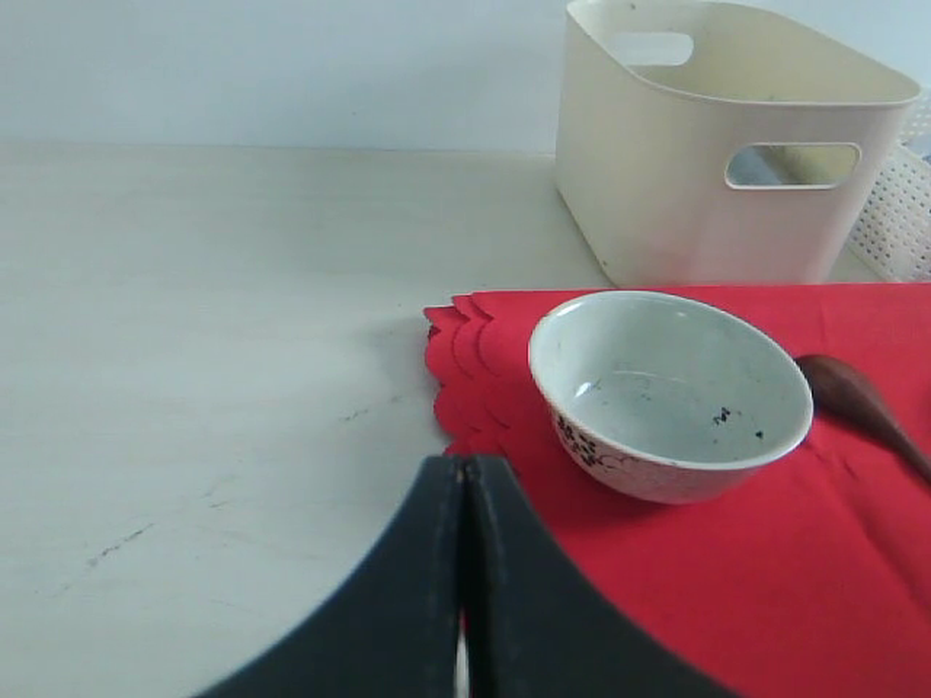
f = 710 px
Tell me if the gripper is on the right or left side of the red cloth located at (787, 585) as shown in the photo.
left
Based on the image, should the gripper go right or left to line up with the dark wooden spoon located at (845, 393)?
right
Down or up: in the picture, where is the red cloth located at (787, 585) compared with the dark wooden spoon located at (845, 393)?
down
